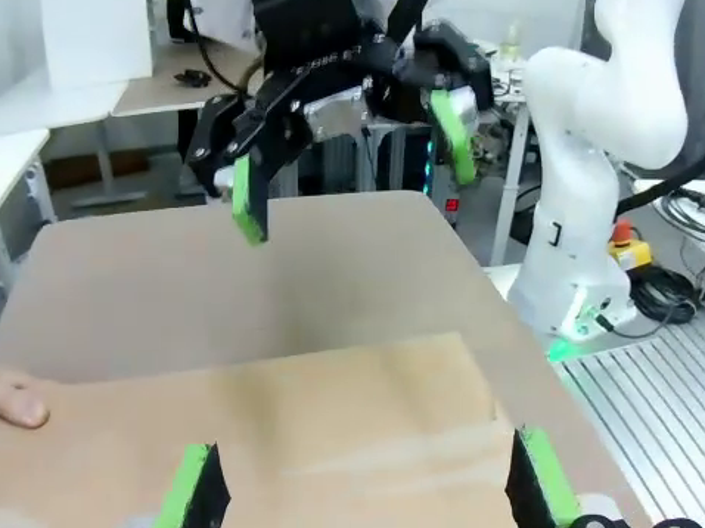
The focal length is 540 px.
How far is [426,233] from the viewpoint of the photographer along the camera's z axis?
2.357ft

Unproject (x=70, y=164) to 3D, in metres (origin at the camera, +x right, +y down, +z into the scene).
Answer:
(-1.730, -0.631, 2.949)

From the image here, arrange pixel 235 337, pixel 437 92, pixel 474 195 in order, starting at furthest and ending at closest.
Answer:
pixel 474 195, pixel 235 337, pixel 437 92

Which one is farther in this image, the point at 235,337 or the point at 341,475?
the point at 235,337

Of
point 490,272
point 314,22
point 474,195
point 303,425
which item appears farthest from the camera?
point 474,195

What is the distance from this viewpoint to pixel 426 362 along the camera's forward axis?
36.3 cm

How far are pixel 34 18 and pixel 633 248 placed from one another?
9.688 feet

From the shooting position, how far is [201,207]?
76.0cm

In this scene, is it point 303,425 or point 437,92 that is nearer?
point 437,92

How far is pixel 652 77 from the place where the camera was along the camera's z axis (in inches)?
19.86

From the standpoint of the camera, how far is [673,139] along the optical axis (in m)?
0.518

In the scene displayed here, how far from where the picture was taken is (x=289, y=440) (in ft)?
0.995

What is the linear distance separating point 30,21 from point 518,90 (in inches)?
97.73

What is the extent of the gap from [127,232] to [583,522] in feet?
2.340

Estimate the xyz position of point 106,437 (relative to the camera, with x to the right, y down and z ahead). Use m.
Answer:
(-0.151, 0.106, 0.293)

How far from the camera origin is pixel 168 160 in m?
3.130

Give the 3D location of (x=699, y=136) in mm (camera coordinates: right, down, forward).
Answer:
(1936, -724, 2493)

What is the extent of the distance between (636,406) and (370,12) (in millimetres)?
605

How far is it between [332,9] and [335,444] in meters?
0.242

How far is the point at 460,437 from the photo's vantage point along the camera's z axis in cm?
30.7

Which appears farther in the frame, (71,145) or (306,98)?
(71,145)

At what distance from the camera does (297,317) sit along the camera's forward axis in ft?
1.841

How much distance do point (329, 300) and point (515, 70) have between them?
1.669 metres
